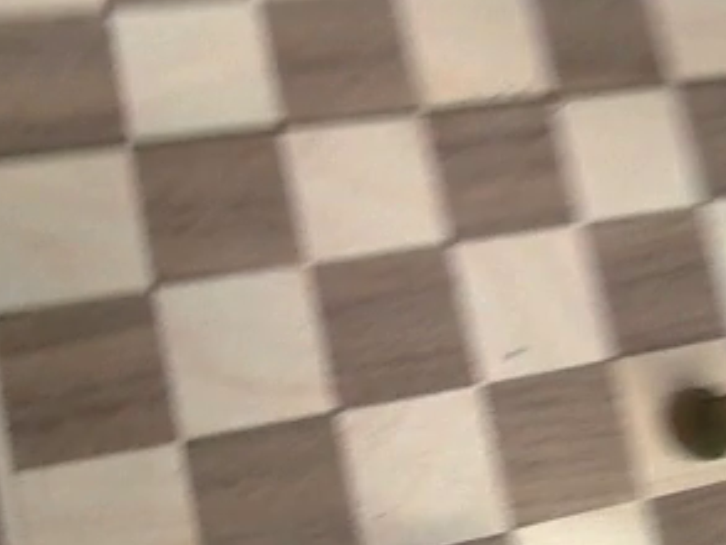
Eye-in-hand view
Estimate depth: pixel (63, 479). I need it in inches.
6.8
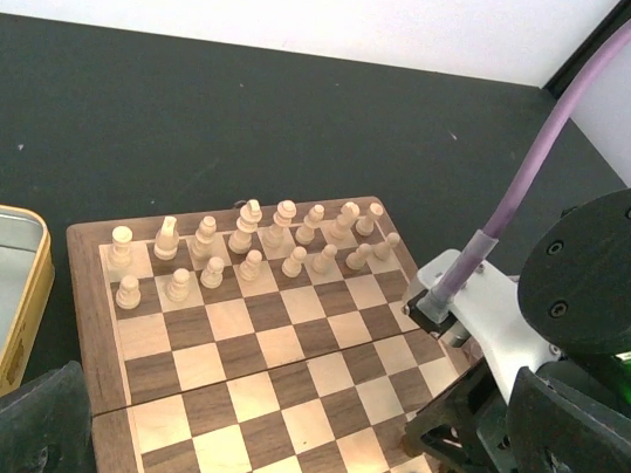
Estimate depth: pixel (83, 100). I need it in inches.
17.3
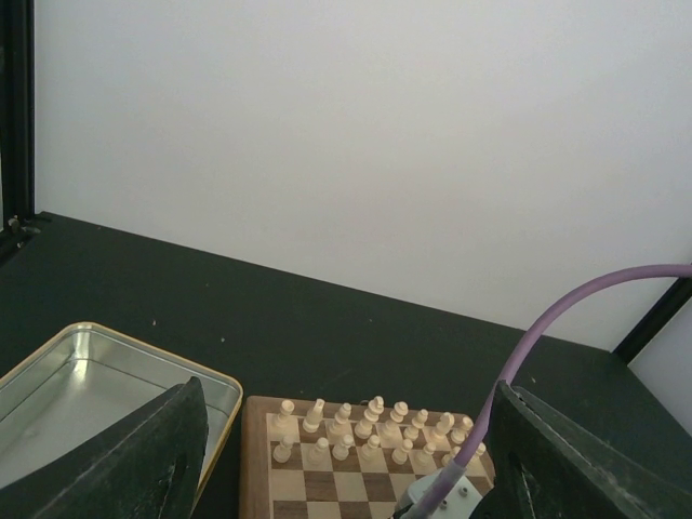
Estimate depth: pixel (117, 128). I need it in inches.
23.5
